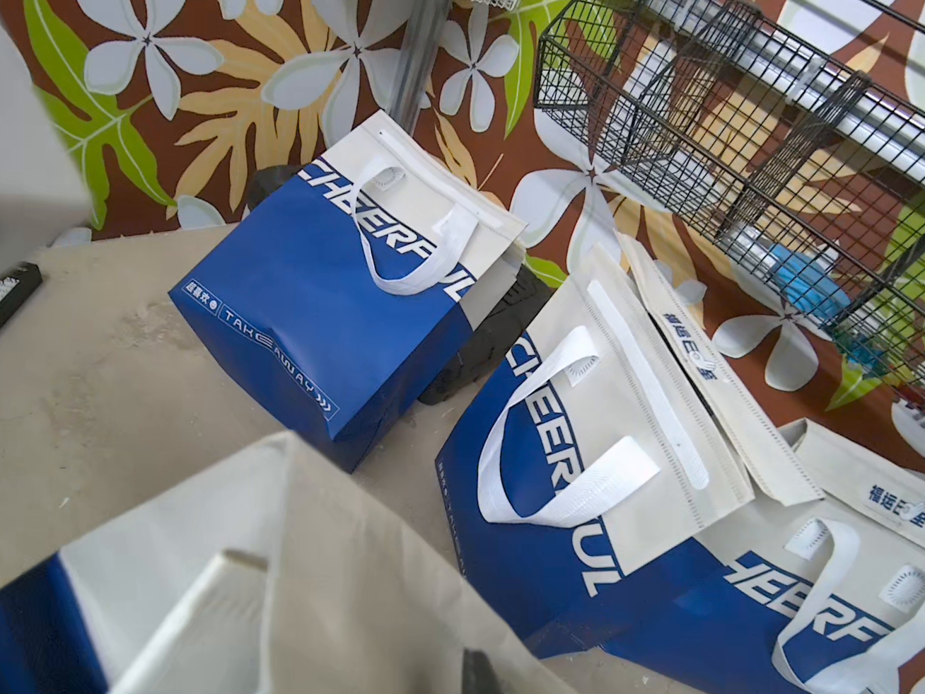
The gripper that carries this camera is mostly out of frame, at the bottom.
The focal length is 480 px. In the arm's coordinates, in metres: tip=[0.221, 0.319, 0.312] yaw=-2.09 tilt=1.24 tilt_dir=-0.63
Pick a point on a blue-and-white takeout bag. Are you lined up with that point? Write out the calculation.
Blue-and-white takeout bag: at (353, 282)
Spot straight below the gripper: (430, 684)
Gap right in the picture ≈ -0.026 m
Gap up in the picture ≈ 0.323 m
Picture right, in the arm's axes = (cos(yaw), sin(yaw)) = (cos(-2.09), sin(-2.09)) = (-0.496, -0.868)
Picture up, in the arm's axes = (-sin(yaw), cos(yaw)) = (0.868, -0.496)
Move = gap right · picture right + gap up · picture up = -0.026 · (-0.496, -0.868) + 0.323 · (0.868, -0.496) = (0.293, -0.138) m
Target = tip + move = (0.221, 0.319) + (0.293, -0.138) = (0.514, 0.181) m
Length of the move = √(0.293² + (-0.138)²) = 0.324 m
Lined up (within 0.02 m)? 0.324 ≥ 0.02, so no
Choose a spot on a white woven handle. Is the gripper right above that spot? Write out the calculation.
White woven handle: at (621, 468)
Spot straight below the gripper: (430, 684)
Gap right in the picture ≈ 0.139 m
Gap up in the picture ≈ 0.138 m
Picture right, in the arm's axes = (cos(yaw), sin(yaw)) = (cos(-2.09), sin(-2.09)) = (-0.496, -0.868)
Picture up, in the arm's axes = (-sin(yaw), cos(yaw)) = (0.868, -0.496)
Move = gap right · picture right + gap up · picture up = 0.139 · (-0.496, -0.868) + 0.138 · (0.868, -0.496) = (0.051, -0.189) m
Target = tip + move = (0.221, 0.319) + (0.051, -0.189) = (0.272, 0.130) m
Length of the move = √(0.051² + (-0.189)²) = 0.196 m
Lined up (within 0.02 m)? 0.196 ≥ 0.02, so no
